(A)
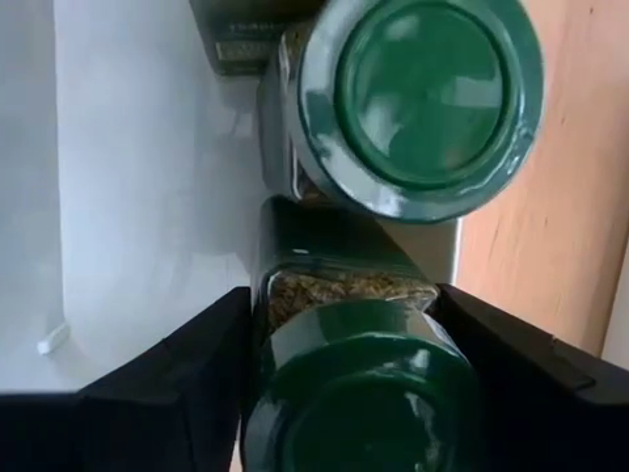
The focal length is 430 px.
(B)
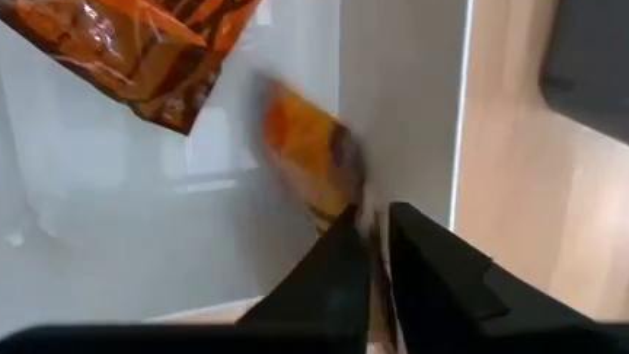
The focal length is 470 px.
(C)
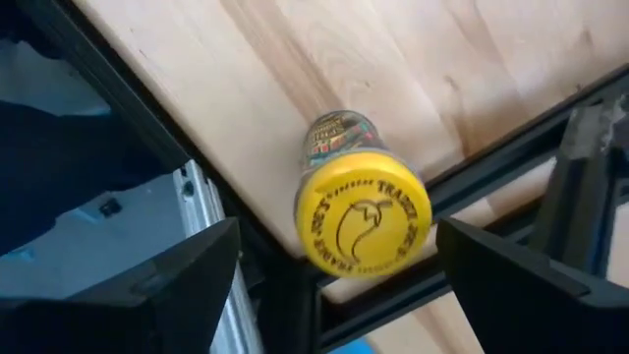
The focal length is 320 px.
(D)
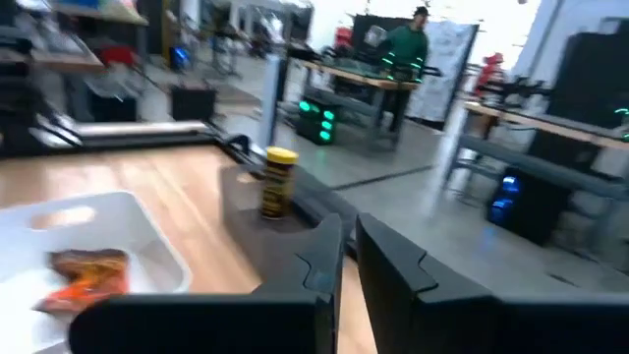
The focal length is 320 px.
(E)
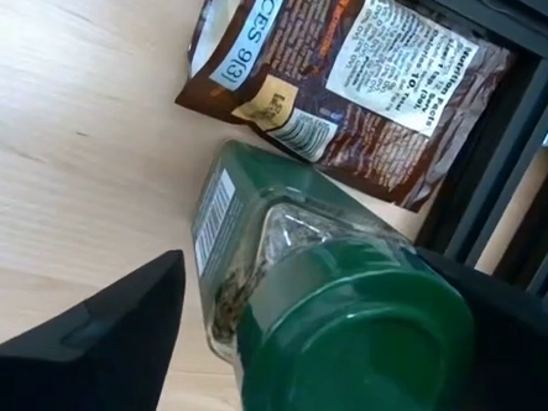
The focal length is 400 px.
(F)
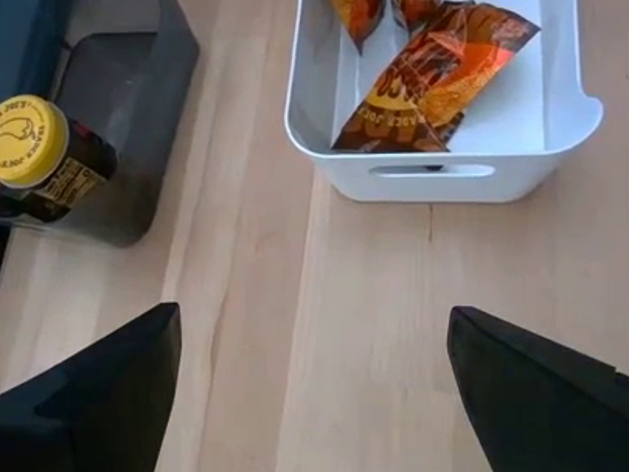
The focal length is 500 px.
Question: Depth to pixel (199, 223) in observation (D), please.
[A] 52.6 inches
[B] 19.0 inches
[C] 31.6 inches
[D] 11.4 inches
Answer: B

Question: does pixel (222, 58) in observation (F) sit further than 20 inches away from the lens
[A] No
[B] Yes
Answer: A

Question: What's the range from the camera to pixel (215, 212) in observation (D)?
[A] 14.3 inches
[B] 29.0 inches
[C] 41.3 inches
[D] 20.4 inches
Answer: D

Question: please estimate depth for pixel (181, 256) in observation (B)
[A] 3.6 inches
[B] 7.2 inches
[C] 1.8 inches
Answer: B

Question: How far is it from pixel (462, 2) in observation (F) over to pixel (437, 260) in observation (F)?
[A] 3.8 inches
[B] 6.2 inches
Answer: B

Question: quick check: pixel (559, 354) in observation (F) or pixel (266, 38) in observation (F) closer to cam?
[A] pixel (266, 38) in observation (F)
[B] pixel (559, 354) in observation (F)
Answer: B

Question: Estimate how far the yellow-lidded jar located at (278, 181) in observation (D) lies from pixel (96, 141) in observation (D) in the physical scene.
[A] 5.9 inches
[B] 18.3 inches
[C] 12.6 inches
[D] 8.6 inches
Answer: B

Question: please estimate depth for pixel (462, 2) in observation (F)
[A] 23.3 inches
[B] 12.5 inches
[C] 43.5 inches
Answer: B

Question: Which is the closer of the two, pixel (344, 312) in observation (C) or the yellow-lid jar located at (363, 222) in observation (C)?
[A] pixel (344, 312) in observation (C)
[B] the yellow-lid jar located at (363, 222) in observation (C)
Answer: B

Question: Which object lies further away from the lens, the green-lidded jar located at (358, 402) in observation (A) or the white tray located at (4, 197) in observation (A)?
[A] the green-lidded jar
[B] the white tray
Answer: B

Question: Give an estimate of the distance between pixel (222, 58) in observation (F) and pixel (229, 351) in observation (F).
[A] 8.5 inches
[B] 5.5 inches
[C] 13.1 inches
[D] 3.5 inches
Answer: A

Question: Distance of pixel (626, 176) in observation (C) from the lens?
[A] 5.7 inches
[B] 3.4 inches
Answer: A

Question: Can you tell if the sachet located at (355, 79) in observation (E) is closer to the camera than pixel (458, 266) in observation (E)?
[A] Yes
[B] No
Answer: B

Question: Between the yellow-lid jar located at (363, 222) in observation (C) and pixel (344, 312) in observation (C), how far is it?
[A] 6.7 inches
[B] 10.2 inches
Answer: A

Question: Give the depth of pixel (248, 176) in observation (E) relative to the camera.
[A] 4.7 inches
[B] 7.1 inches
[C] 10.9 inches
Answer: A

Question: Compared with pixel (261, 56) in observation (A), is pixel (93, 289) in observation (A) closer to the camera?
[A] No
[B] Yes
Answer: A

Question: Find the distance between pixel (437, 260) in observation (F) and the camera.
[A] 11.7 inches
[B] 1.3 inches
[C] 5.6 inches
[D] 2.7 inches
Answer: A

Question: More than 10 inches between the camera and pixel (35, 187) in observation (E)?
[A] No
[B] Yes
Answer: A

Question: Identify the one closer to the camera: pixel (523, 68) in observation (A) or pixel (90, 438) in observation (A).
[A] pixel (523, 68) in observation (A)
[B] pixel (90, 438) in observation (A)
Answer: B

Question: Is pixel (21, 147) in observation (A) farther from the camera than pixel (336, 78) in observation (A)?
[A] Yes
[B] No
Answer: A

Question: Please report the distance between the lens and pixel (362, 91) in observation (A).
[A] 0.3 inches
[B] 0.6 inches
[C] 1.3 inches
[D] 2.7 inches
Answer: D

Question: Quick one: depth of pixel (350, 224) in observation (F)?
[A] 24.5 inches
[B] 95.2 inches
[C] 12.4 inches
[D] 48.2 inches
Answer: C

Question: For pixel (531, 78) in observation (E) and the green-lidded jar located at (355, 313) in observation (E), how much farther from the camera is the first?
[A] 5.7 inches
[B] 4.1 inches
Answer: B

